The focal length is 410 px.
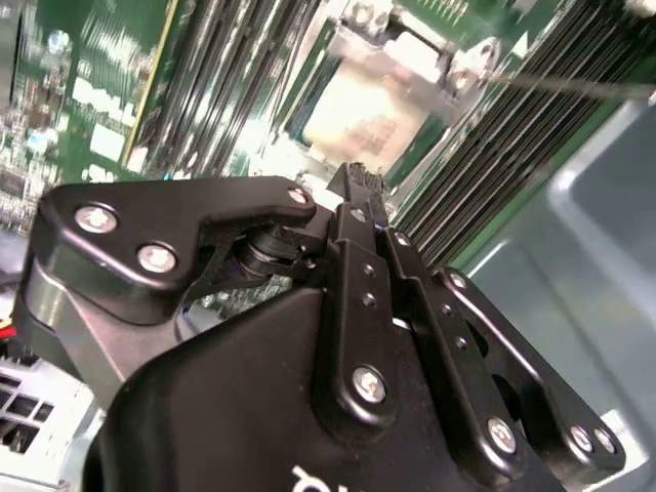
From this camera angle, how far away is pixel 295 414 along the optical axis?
0.063 metres

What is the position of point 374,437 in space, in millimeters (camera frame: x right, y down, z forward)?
(8, 30, 64)

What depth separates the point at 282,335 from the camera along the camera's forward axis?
76 millimetres

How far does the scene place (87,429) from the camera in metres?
0.178

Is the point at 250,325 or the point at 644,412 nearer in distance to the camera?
the point at 250,325

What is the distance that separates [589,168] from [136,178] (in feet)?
0.681

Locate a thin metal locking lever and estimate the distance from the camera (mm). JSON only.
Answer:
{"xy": [574, 84], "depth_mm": 165}

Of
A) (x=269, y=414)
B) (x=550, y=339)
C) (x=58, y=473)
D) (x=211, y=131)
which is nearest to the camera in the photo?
(x=269, y=414)

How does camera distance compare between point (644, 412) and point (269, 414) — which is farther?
point (644, 412)

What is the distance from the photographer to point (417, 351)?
93mm

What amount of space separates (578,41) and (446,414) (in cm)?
15.6

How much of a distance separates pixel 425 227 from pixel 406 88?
0.071 metres

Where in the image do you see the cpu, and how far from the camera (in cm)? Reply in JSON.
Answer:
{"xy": [354, 115], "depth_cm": 16.7}

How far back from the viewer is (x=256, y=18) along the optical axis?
0.152 metres

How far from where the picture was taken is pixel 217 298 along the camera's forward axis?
238mm

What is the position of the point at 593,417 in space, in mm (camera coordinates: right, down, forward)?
(63, 41, 95)

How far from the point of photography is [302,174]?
18.4 centimetres

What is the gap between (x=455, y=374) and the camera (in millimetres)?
79

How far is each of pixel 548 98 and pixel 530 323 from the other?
3.70 inches
